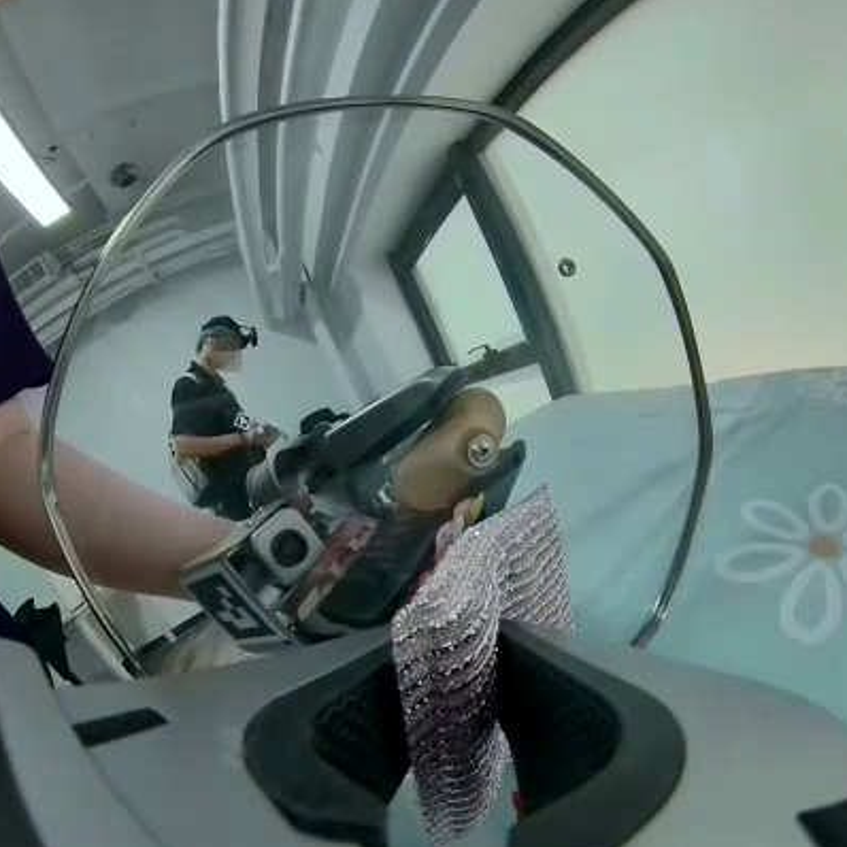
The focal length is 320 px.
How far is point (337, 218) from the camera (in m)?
1.513
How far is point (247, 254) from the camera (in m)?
1.395
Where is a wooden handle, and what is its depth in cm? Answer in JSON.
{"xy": [452, 454], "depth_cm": 14.1}
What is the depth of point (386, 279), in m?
1.863
